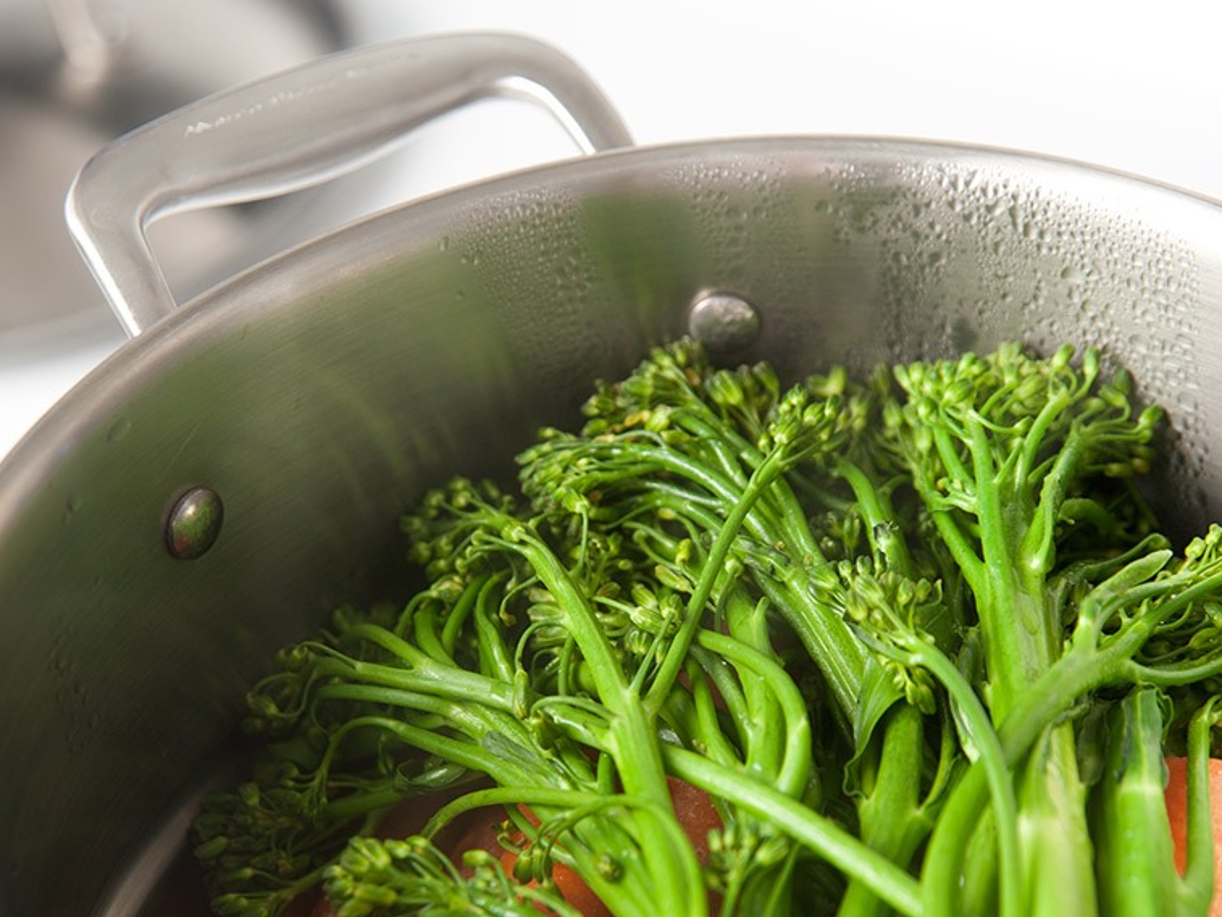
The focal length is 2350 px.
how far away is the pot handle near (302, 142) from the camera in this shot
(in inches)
The camera is 16.8 in from the pot handle near (302, 142).
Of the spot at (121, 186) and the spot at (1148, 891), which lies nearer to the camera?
The spot at (1148, 891) is in front.
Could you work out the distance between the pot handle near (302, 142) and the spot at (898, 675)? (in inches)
Just about 5.8 in.
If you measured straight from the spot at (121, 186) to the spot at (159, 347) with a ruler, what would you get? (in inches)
approx 1.3 in
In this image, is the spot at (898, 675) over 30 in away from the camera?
No.
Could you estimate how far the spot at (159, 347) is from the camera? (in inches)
It's about 15.9 in away.
